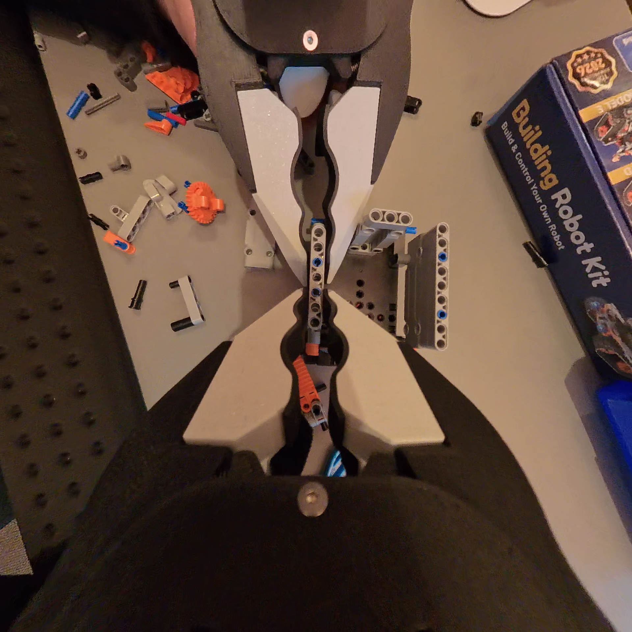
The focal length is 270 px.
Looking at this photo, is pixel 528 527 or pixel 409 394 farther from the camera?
pixel 409 394

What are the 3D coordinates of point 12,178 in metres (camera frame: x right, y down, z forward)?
(-0.226, -0.102, 0.198)

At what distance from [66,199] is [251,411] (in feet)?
0.827

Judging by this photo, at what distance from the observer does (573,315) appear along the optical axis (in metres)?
0.214

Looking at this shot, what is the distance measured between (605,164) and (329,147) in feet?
0.579

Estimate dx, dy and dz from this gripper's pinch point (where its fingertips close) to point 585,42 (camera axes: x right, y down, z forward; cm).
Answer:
(23.6, -22.5, 8.0)

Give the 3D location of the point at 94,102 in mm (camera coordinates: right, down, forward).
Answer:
(-187, -180, 223)

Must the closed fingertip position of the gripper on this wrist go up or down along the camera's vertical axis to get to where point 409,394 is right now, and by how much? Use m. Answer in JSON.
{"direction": "down", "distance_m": 0.037}

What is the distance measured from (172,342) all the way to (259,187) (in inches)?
5.69

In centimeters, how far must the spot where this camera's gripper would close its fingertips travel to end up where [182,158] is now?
17.5

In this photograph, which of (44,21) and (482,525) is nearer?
(482,525)

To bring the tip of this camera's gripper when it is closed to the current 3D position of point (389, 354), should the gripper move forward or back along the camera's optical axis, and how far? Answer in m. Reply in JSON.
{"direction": "back", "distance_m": 0.063}

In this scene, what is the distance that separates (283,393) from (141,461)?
0.035 m

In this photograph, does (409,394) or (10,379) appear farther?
(10,379)

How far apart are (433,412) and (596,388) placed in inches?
9.72

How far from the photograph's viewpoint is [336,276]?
19.3cm

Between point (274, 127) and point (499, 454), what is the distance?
14.8 cm

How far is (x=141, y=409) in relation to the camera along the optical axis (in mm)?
205

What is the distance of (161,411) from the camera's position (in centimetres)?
7.0

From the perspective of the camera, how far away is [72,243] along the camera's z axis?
0.662 feet

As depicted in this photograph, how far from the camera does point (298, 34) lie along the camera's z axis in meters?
0.106

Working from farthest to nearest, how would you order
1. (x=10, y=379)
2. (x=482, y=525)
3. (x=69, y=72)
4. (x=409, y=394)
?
(x=69, y=72) > (x=10, y=379) > (x=409, y=394) > (x=482, y=525)

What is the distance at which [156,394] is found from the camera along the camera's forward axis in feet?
0.689

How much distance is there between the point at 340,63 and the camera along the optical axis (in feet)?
0.380

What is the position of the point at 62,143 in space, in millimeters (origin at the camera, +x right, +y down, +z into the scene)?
(-206, -140, 216)

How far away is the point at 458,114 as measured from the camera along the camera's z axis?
0.747 feet

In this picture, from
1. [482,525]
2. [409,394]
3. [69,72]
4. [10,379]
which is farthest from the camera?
[69,72]
